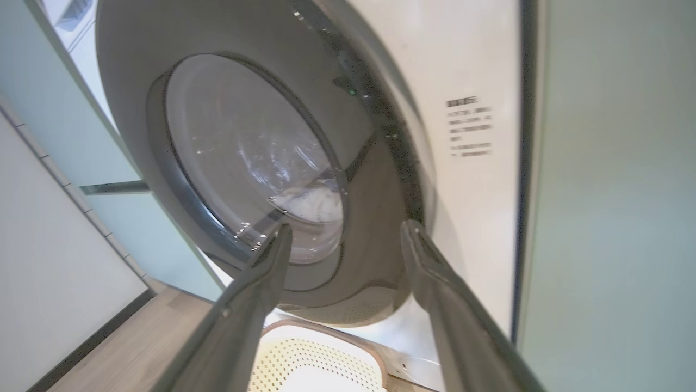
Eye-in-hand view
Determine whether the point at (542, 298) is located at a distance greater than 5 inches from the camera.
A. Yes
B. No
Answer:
A
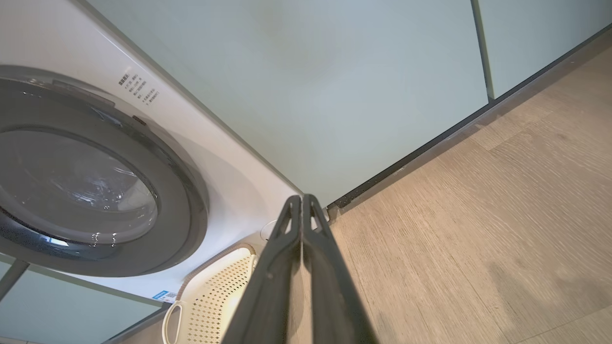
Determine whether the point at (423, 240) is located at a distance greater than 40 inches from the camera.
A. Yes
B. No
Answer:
B
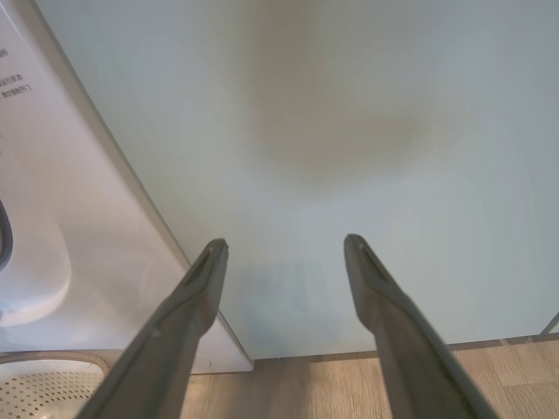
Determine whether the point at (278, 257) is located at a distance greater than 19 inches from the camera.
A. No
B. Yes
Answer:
A
